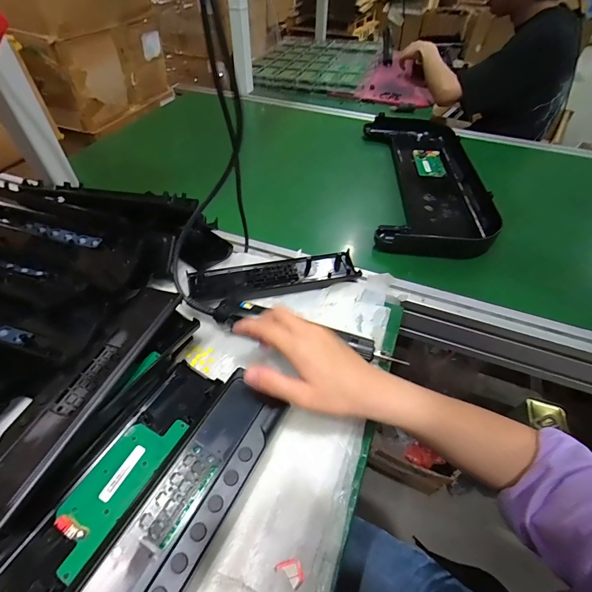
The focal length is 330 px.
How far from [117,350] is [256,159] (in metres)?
0.850

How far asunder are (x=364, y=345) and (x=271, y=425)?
5.52 inches

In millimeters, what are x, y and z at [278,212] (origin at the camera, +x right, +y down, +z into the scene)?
(-51, -246, 977)

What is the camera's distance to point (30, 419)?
30.3 centimetres

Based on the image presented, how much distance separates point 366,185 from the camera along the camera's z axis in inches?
31.17

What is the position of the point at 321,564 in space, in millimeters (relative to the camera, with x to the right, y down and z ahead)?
(22, 226, 280)

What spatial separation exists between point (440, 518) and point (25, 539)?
1013 millimetres

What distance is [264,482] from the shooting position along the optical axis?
1.043 ft

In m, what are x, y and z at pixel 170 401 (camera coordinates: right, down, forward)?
(-0.137, 0.116, 0.365)

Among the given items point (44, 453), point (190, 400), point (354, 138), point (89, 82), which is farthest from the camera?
point (89, 82)

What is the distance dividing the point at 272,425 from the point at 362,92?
1.064 m

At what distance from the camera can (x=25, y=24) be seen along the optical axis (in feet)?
3.162

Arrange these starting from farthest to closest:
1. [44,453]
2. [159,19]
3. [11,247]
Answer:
[159,19], [11,247], [44,453]

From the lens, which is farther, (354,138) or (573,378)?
(354,138)

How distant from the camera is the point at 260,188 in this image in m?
0.993

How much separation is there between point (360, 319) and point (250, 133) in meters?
0.910

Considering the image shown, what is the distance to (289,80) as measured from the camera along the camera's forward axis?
1.057 metres

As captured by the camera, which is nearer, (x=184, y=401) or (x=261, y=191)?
(x=184, y=401)

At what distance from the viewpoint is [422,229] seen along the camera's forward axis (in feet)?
1.994

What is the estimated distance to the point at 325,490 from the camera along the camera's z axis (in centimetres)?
31.6

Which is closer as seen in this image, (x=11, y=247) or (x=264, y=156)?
(x=11, y=247)

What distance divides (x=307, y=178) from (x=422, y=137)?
31.0 cm

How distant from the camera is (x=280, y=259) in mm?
536
